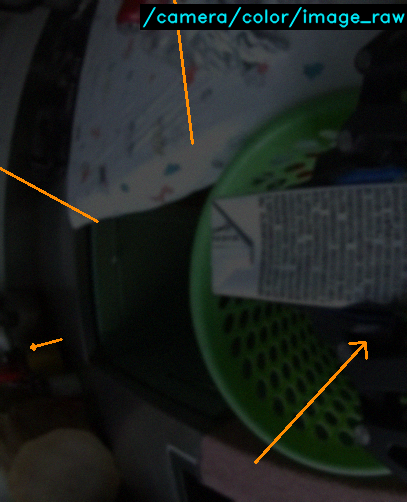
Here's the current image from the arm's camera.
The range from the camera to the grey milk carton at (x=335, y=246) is 0.084 m.
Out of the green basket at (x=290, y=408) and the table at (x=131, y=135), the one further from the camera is the table.
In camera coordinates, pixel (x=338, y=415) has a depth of 0.197 m.
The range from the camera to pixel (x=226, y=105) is 0.229 m.
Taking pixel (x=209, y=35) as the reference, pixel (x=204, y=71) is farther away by 0.072 m.
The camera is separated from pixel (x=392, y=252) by 0.071 m.
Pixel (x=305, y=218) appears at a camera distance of 0.091 m.
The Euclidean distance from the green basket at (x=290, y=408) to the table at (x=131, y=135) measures 0.366 m.
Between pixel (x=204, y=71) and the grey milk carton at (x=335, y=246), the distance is 0.249 m.
